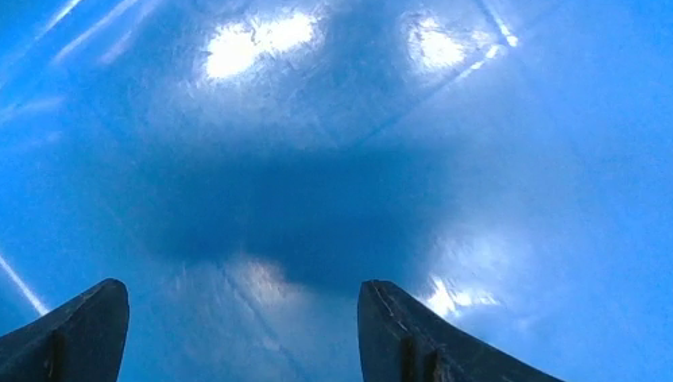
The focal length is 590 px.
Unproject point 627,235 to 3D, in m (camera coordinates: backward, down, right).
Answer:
(-0.182, 0.013, 0.085)

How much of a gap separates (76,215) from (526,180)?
14.2cm

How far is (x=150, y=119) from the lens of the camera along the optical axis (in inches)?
7.01

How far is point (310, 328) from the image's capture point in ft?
0.627

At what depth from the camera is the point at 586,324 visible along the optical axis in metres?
0.188

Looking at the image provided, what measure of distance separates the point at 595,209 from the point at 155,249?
0.136 meters

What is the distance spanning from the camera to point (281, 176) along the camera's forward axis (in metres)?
0.181

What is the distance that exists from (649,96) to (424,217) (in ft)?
0.228

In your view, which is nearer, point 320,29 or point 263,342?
point 320,29

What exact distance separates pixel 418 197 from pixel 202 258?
0.071 metres

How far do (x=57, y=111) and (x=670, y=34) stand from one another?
0.179m

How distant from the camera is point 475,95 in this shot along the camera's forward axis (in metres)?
0.174

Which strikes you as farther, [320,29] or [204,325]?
[204,325]

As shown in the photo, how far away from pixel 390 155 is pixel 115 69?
0.088m

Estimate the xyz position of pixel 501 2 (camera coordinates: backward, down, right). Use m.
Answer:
(-0.169, -0.052, 0.044)

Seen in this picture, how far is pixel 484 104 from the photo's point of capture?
175 millimetres

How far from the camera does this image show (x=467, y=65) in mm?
173

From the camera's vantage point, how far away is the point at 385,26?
6.73 inches

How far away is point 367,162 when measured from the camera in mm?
179

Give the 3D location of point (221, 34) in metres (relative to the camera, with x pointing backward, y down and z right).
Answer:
(-0.172, -0.046, -0.034)
